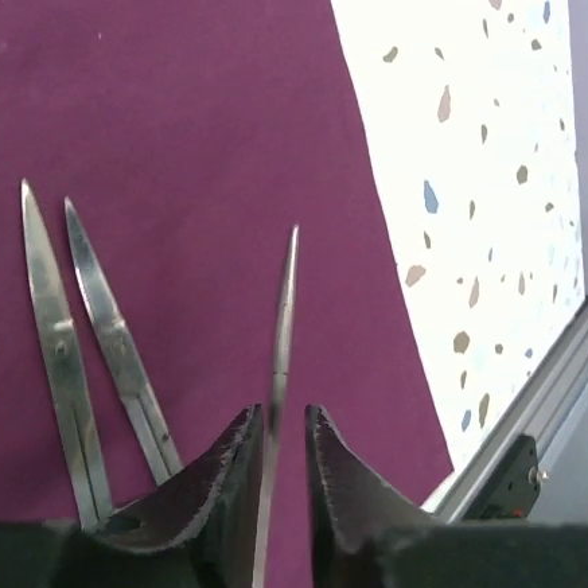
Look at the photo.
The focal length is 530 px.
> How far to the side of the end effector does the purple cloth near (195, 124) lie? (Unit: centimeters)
Should be 3.2 centimeters to the left.
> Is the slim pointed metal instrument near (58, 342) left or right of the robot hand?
Left.
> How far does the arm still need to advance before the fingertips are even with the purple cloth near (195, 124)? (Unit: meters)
Looks like 0.092 meters.
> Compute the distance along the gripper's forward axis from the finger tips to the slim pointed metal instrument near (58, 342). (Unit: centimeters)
2.0 centimeters forward.
